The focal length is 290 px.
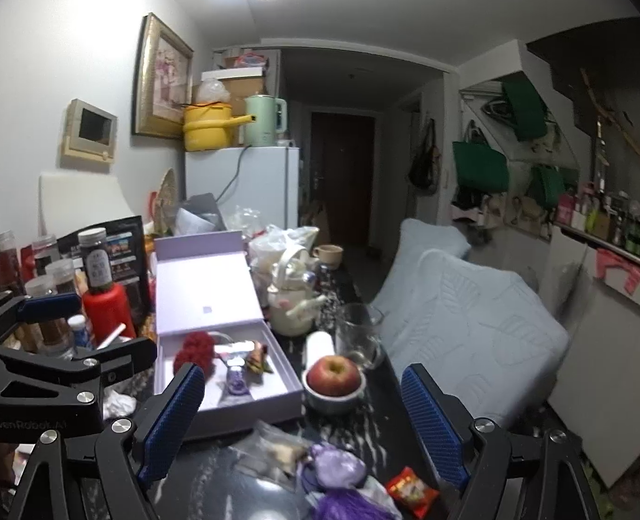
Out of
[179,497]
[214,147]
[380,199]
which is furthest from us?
[380,199]

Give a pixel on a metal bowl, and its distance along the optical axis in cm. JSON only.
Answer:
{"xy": [334, 404], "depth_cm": 37.9}

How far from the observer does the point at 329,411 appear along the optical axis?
39.1 centimetres

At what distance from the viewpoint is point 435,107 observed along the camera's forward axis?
2.00 meters

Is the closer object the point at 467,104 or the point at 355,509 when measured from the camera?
the point at 355,509

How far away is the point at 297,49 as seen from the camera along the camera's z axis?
1.70 metres

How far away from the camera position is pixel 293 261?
592 millimetres

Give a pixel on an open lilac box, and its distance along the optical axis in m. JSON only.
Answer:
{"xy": [243, 417], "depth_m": 0.355}

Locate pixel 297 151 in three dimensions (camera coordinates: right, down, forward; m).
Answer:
(-0.094, -0.474, 1.181)

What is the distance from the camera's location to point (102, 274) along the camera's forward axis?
41.8 centimetres

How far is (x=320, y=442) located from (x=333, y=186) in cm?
386.4

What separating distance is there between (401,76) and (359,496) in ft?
9.01

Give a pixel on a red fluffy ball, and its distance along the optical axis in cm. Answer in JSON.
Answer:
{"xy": [195, 351], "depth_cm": 45.5}

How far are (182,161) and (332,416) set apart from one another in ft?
4.43

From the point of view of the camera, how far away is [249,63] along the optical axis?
3.809 feet

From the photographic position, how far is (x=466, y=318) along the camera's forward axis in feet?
1.73

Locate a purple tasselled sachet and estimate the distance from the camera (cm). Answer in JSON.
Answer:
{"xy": [336, 466], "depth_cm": 28.1}

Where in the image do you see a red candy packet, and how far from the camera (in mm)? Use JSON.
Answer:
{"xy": [411, 489], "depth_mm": 246}

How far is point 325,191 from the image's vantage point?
399.6 cm

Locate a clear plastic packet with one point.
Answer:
(272, 455)

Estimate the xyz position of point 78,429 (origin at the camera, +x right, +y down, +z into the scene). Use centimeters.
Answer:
(-8.9, 6.1, 6.3)

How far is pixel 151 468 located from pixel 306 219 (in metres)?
1.33

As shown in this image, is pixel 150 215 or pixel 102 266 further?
pixel 150 215
